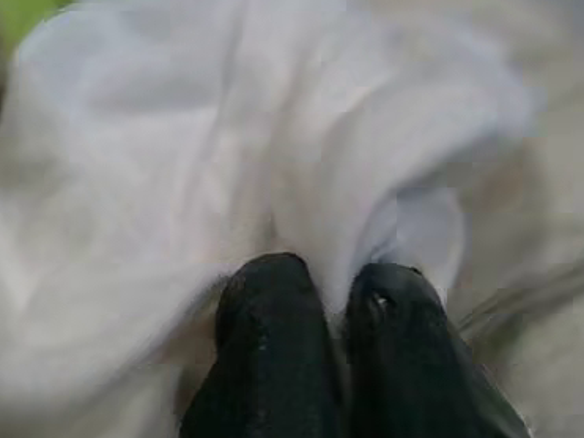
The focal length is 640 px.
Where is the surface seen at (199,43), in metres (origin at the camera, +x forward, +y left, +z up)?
(0.144, 0.021, 0.039)

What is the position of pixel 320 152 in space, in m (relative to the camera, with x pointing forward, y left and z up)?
(0.110, -0.005, 0.011)

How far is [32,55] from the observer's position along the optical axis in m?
0.134

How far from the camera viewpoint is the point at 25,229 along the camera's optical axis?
0.117 m

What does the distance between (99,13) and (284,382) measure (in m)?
0.112

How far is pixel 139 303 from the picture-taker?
0.098m

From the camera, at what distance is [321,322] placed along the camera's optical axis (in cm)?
7.7

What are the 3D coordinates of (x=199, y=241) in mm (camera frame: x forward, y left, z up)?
(113, 17, -4)

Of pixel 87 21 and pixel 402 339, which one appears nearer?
pixel 402 339

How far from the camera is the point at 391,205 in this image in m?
0.095

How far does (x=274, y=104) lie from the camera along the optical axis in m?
0.132

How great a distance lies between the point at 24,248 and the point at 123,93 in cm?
4.0

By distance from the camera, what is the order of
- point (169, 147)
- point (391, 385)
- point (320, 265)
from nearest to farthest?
1. point (391, 385)
2. point (320, 265)
3. point (169, 147)

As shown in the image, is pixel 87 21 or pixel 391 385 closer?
pixel 391 385

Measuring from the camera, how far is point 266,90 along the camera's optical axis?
135 millimetres

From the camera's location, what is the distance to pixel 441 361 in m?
0.068

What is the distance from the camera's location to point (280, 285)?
7.9 centimetres

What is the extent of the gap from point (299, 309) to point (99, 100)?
77 millimetres

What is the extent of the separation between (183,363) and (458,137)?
0.054m

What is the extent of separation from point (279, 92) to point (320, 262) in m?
0.054

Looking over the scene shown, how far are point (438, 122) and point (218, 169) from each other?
0.046 meters

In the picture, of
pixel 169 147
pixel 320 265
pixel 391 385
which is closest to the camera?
pixel 391 385

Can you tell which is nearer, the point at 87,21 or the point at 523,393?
the point at 523,393
